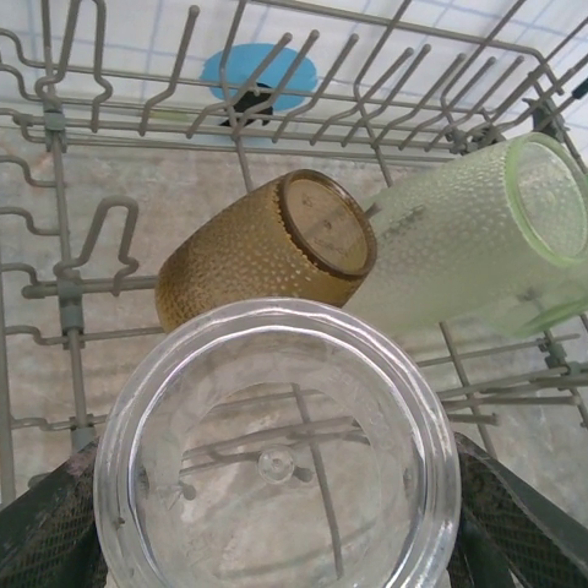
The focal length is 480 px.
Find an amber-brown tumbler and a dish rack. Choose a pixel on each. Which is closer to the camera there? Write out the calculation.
Amber-brown tumbler: at (295, 239), depth ≈ 16.9 cm
Dish rack: at (361, 121), depth ≈ 37.0 cm
Depths: 16.9 < 37.0
Closer: amber-brown tumbler
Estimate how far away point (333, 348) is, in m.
0.091
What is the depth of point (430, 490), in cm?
8.1
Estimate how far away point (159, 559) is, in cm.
7.8
